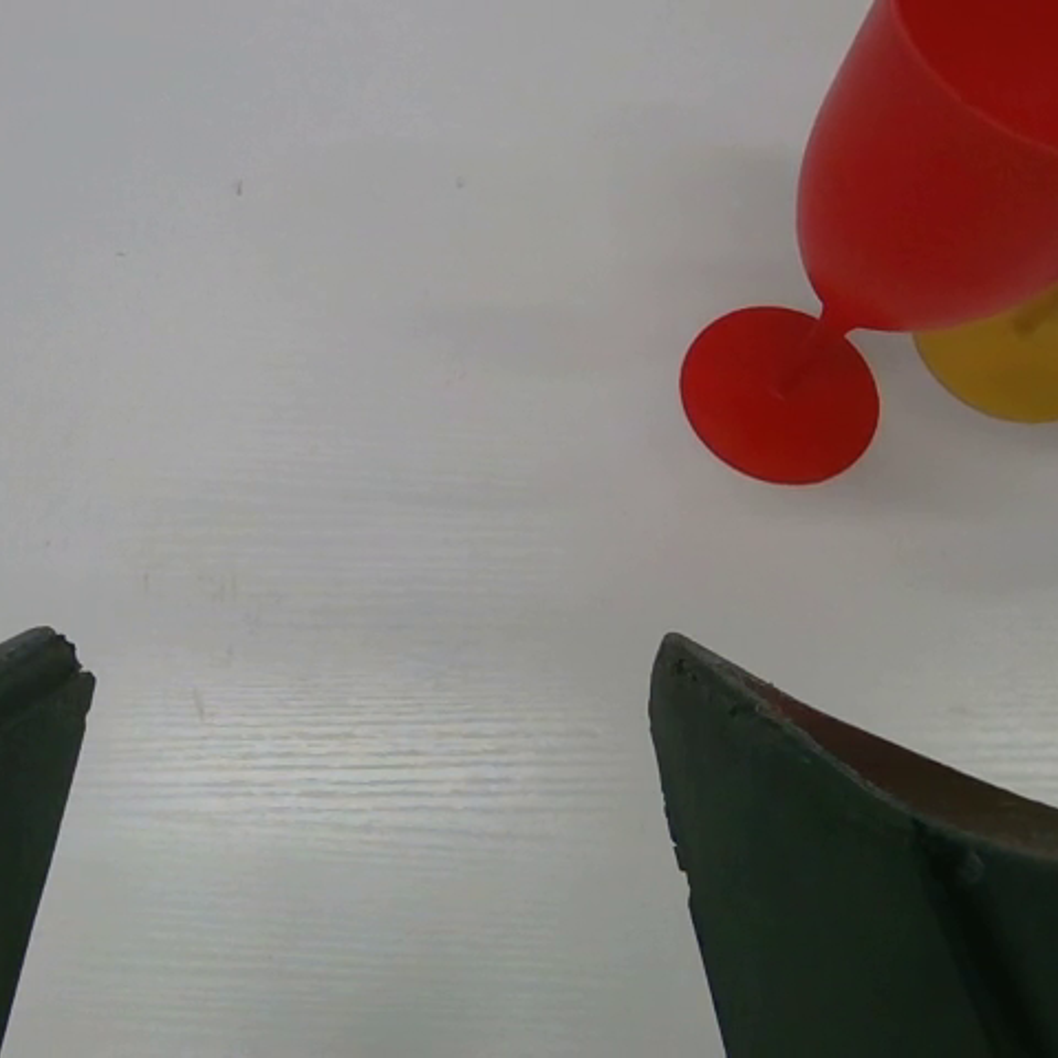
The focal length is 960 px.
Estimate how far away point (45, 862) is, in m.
0.134
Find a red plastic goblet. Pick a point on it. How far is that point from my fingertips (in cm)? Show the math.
Where the fingertips would meet: pixel (361, 646), depth: about 14.9 cm
Red plastic goblet: pixel (933, 131), depth: about 20.4 cm
Forward = object depth - fingertip depth = 20.4 - 14.9 = 5.5 cm
Right of the fingertips: about 12.1 cm
Down from the fingertips: about -10.5 cm
Distance = sqrt(forward^2 + right^2 + down^2) = sqrt(5.5^2 + 12.1^2 + (-10.5)^2) = 16.9 cm
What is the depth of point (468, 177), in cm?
39.6
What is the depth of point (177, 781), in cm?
31.3
